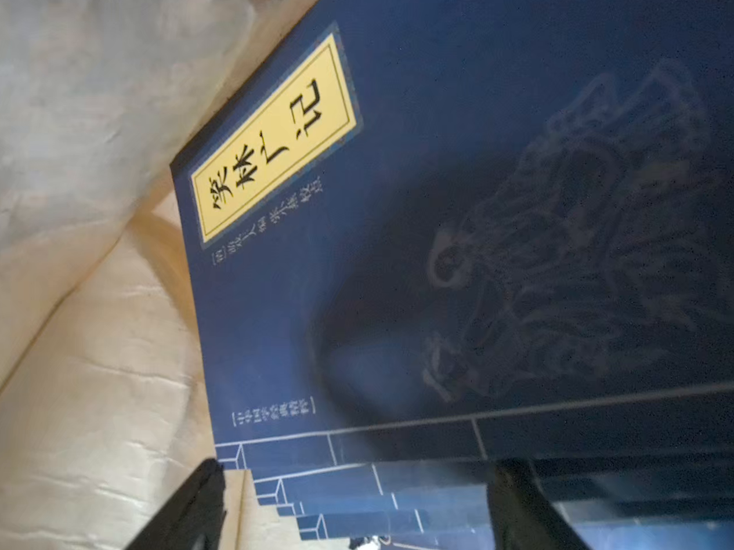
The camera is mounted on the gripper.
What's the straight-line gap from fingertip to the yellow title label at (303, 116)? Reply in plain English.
Right now, the yellow title label is 9.5 centimetres from the gripper tips.
